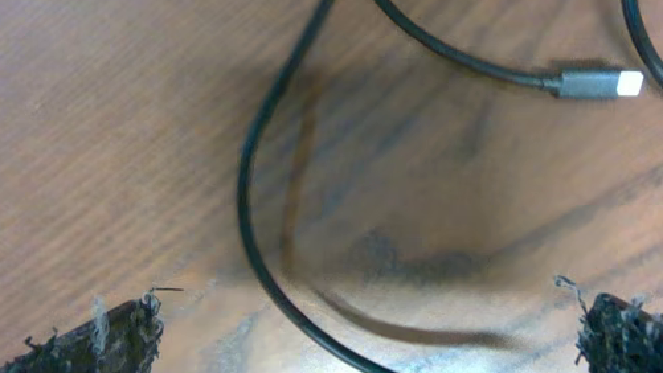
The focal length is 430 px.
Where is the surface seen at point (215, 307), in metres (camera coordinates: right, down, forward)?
(-0.044, 0.046, 0.168)

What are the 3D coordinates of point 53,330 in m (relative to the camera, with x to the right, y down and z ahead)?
(-0.110, 0.057, 0.178)

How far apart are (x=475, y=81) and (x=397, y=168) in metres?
0.045

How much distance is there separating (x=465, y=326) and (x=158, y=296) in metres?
0.118

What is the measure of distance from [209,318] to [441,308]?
0.088 meters

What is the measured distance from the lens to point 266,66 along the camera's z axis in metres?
0.175

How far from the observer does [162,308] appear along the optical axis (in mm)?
171

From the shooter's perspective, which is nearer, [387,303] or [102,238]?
[387,303]

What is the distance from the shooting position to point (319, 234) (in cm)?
16.4

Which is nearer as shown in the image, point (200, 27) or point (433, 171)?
point (433, 171)

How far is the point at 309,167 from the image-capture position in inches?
6.60

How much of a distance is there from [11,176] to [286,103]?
0.397 ft

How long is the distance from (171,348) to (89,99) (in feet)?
0.354

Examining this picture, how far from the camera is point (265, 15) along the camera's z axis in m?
0.178

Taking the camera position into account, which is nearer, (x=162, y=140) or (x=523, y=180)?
(x=523, y=180)

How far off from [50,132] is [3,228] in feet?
0.144

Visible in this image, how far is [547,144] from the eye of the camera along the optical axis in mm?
154

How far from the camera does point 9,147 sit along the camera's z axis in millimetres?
190

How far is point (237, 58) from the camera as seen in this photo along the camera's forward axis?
0.178m

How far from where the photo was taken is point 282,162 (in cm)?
17.0

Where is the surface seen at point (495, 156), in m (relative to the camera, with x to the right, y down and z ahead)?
(0.061, -0.011, 0.156)
